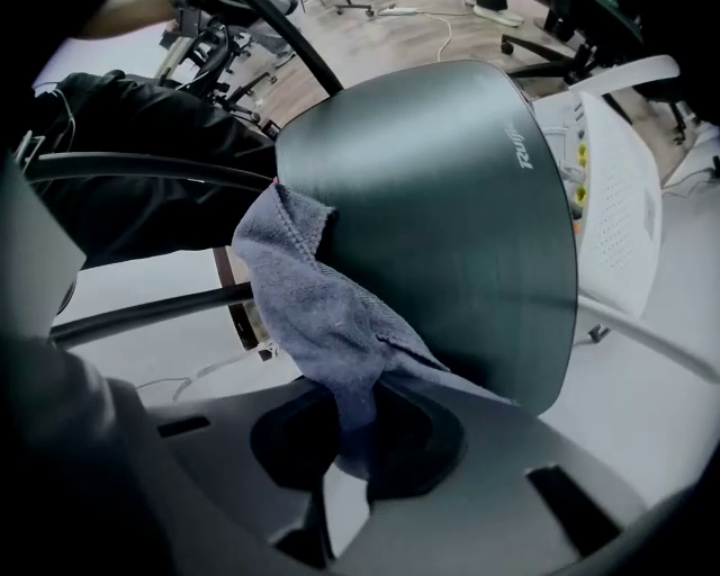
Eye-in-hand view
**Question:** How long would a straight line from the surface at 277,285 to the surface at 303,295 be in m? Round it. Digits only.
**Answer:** 0.02

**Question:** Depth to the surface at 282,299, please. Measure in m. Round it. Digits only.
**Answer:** 0.09

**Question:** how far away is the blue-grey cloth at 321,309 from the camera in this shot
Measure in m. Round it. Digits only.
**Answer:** 0.09

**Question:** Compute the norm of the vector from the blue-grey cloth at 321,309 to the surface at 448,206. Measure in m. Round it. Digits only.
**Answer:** 0.08

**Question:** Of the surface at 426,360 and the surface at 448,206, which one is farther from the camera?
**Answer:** surface at 426,360

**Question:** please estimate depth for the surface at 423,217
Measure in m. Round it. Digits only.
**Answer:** 0.08

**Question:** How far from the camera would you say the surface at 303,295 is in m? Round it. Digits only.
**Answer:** 0.09

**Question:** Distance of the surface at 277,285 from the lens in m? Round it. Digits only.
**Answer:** 0.09

